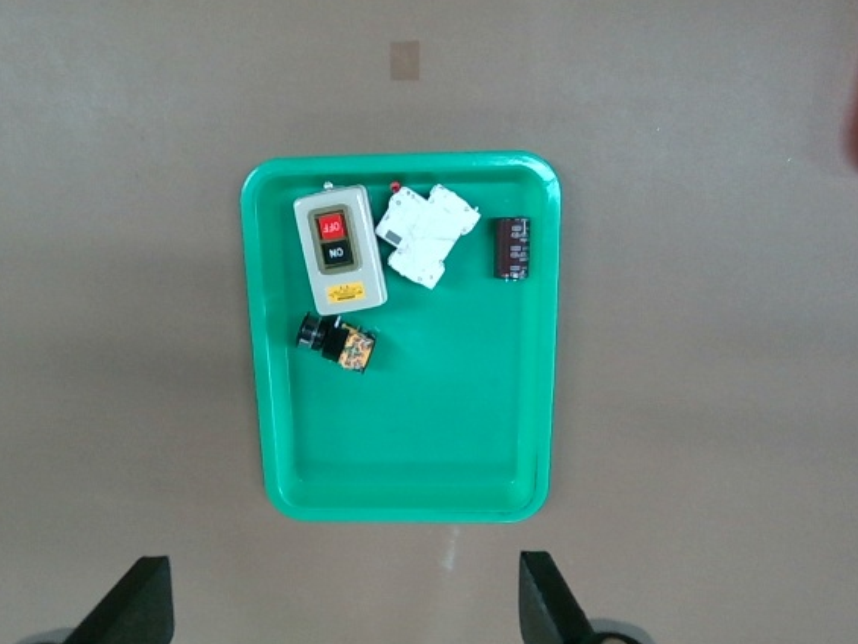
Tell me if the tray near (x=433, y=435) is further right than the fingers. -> yes
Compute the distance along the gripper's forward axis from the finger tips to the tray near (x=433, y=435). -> 0.390m
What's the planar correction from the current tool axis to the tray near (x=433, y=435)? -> right: 0.055m, down: 0.060m
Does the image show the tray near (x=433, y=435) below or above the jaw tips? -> above
